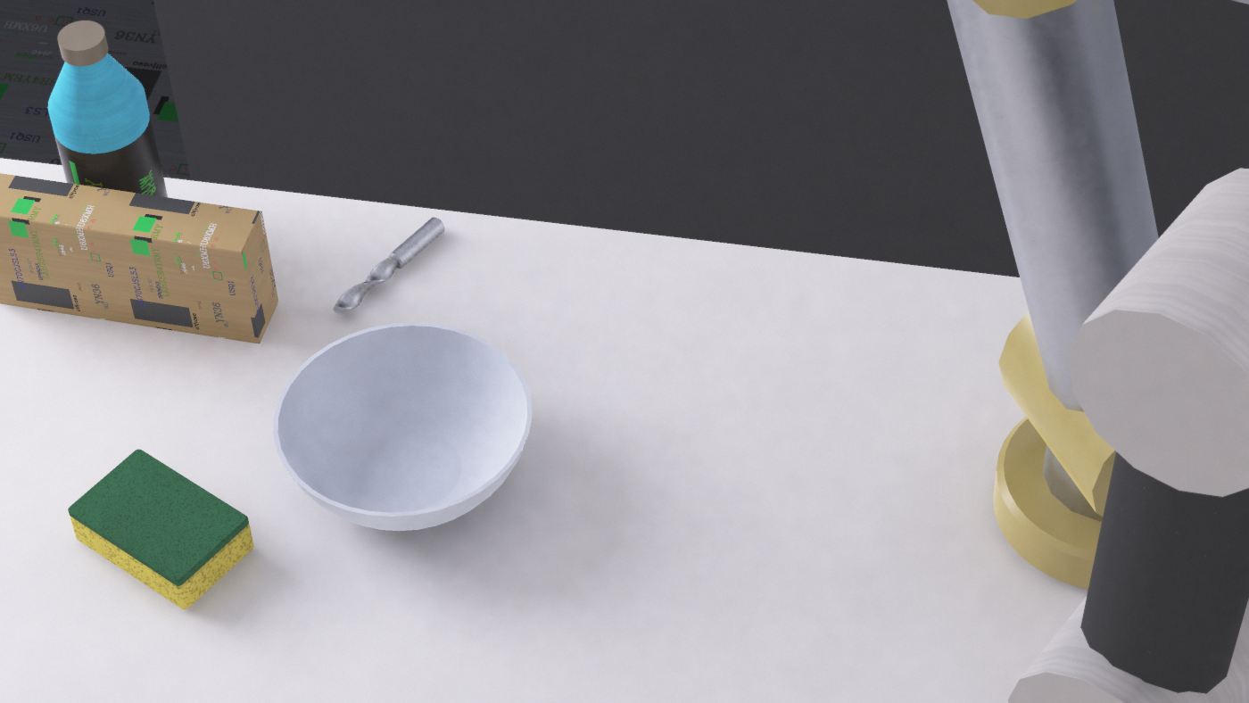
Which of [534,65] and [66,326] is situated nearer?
[66,326]

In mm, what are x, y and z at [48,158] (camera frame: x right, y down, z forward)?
(-714, -239, 3149)

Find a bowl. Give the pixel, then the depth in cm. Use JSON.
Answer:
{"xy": [403, 425], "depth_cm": 162.2}

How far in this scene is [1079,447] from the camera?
144.7 centimetres

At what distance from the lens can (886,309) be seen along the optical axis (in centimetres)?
168.7

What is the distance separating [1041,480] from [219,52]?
94.8 cm

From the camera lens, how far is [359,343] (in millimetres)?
1612

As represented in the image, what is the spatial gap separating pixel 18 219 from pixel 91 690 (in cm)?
33.3

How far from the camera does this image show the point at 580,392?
1644 mm

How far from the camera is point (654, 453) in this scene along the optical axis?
5.271ft

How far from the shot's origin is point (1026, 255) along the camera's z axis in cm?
134.4

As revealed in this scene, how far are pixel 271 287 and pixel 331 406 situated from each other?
0.395 ft

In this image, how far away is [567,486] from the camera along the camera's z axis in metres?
1.59

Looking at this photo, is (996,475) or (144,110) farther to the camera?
(144,110)

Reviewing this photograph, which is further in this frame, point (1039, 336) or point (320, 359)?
point (320, 359)

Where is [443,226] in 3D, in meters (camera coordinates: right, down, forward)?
(-0.124, -0.086, 1.741)

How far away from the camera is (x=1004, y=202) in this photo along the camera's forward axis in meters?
1.32

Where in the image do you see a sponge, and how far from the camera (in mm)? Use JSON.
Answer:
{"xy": [161, 528], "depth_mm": 1537}

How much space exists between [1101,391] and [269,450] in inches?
26.18
